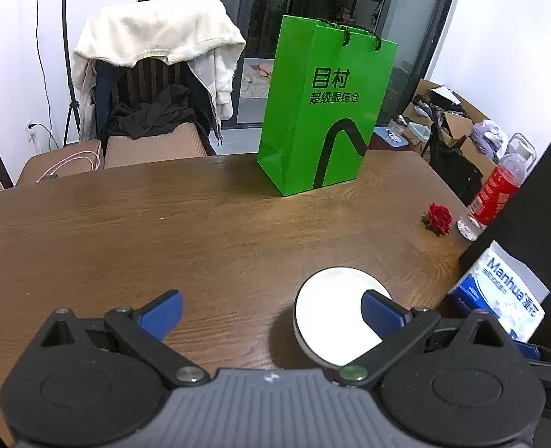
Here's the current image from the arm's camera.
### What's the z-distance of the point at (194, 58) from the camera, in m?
0.921 m

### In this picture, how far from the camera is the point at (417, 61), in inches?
76.8 in

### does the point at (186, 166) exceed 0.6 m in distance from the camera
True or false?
false

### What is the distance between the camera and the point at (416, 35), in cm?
176.2 cm

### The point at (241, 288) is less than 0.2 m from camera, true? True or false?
false

